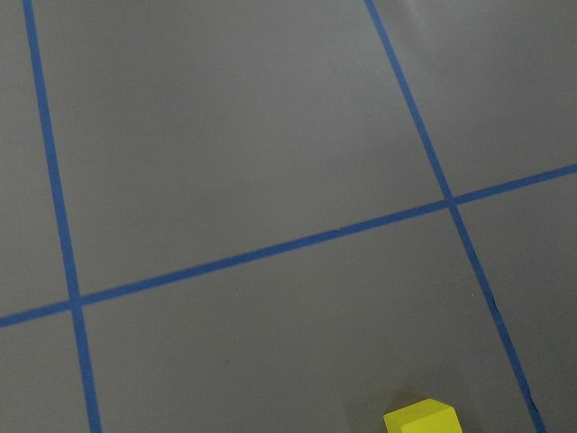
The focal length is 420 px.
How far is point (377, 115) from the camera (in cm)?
48.8
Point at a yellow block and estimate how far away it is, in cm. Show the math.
Location: (429, 415)
Endpoints: (384, 415), (455, 415)
Size in pixels = 455 - 384 = 71 px
Physical size ≈ 6.5 cm
Distance from the camera = focal length * physical size / size in pixels = 420 * 6.5 / 71 = 38.5 cm
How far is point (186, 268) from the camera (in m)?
0.423
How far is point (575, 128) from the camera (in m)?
0.509
